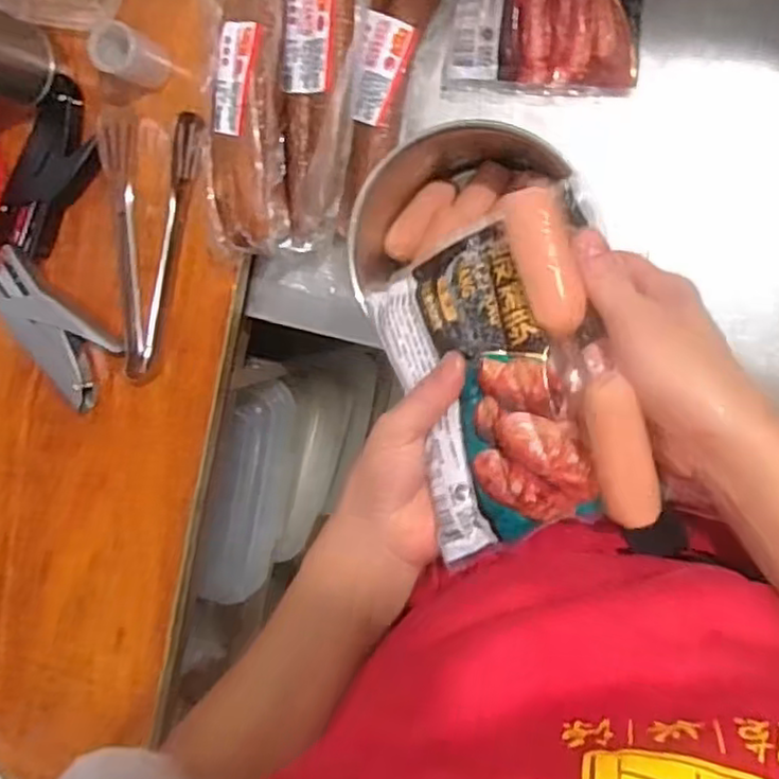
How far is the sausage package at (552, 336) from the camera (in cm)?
40.0
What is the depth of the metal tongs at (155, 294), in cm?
60.4
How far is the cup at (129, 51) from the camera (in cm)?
57.2
